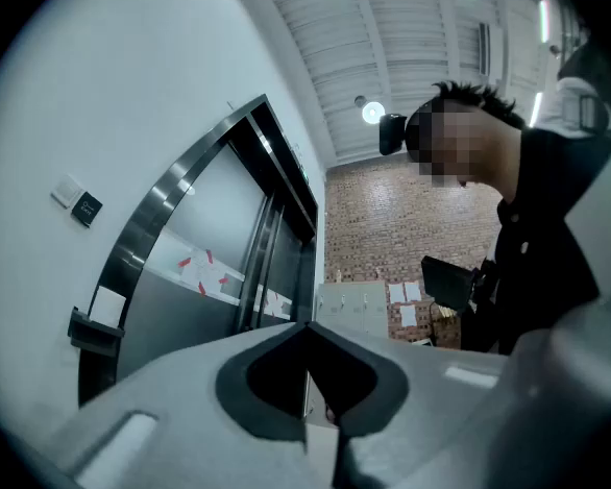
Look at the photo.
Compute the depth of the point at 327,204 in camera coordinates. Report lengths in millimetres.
3743
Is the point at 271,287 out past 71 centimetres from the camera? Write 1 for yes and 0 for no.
1
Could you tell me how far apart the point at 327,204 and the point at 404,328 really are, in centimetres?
300.4
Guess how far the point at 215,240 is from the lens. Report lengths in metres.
1.036
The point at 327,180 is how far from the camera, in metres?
4.309
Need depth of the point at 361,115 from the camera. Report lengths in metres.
3.587
